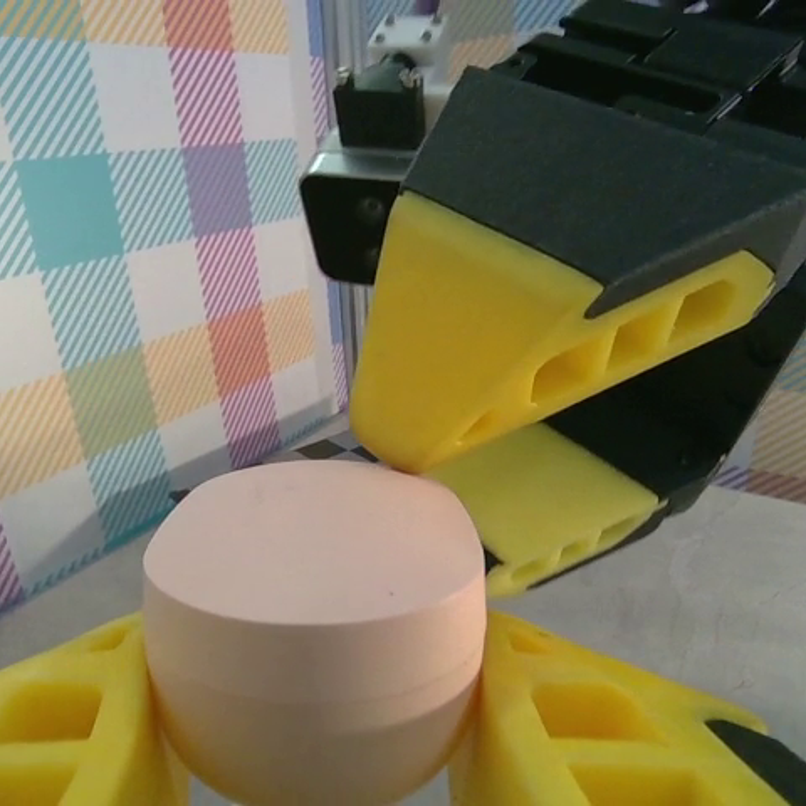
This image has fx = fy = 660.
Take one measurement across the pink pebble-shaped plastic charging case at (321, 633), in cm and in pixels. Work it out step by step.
Physical size ~ 3.6 cm
Edge pixels: (145, 633), (484, 633)
Size in pixels = 484 - 145 = 339 px
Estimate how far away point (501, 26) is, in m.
0.686
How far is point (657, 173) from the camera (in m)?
0.088
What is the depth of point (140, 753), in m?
0.060
